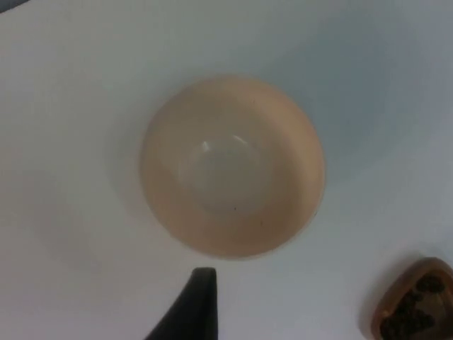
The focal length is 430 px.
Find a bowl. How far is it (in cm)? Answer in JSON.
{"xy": [231, 162], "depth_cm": 40.1}
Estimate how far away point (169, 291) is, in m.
0.38
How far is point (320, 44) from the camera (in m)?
0.44
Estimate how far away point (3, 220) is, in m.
0.37
